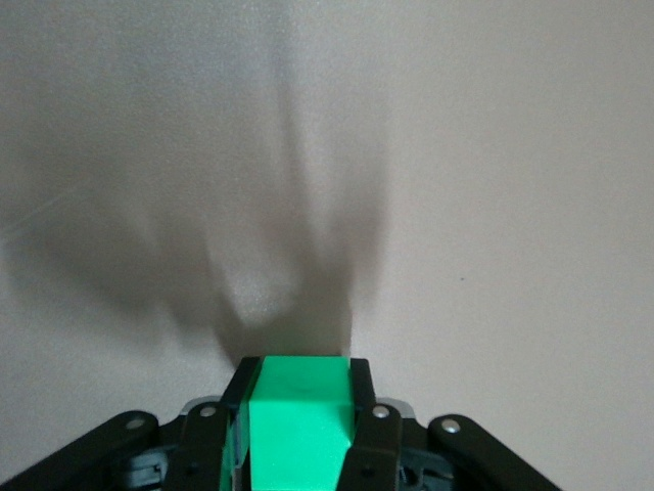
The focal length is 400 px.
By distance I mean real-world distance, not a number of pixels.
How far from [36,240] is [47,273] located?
0.013m

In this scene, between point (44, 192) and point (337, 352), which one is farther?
point (337, 352)

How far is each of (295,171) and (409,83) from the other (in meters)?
0.056

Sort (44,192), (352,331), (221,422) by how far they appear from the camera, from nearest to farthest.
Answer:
(221,422)
(44,192)
(352,331)

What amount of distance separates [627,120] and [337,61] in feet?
0.429

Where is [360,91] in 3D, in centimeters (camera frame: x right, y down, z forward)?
(1.1, -6.0, 15.1)

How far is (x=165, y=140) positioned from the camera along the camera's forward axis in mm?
144

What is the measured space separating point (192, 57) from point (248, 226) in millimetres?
63

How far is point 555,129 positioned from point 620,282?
3.43 inches

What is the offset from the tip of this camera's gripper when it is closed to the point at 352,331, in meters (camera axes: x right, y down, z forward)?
(0.020, -0.026, 0.012)

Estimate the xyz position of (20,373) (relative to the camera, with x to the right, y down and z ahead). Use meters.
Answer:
(-0.123, 0.049, 0.156)

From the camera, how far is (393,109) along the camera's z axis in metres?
0.155

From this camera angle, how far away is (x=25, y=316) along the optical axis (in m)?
0.152

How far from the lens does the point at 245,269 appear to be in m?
0.162

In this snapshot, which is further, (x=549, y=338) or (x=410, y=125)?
(x=549, y=338)

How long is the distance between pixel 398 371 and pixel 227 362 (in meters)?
0.078

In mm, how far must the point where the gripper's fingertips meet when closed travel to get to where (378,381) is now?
39

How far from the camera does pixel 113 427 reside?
0.108 metres

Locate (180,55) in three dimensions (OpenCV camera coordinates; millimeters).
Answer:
(-53, -68, 138)

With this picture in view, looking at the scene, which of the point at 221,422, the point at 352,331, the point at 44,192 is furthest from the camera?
the point at 352,331

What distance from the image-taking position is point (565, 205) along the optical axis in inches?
7.02

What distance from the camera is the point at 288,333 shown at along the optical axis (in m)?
0.172

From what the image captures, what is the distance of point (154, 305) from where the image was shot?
0.159 meters

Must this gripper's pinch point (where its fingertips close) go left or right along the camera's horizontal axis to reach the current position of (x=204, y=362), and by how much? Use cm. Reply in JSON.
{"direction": "left", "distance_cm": 4.3}

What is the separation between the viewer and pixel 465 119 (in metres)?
0.160

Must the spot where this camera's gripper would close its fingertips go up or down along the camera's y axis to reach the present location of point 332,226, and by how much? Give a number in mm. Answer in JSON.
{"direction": "up", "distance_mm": 72}

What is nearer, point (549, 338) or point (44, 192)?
point (44, 192)
